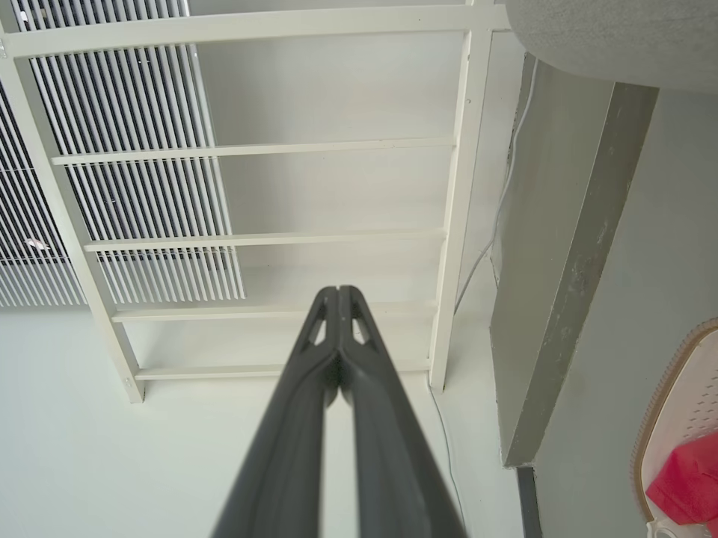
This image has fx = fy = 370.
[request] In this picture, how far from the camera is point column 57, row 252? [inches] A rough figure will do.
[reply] It's roughly 38 in from the lens.
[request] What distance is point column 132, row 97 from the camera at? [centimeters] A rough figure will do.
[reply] Roughly 69 cm.
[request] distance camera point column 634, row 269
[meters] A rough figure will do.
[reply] About 0.64 m from the camera.
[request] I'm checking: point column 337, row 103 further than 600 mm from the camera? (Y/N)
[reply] Y
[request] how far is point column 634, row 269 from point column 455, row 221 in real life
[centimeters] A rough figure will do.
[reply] roughly 32 cm
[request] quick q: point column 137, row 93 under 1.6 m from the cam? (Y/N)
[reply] Y
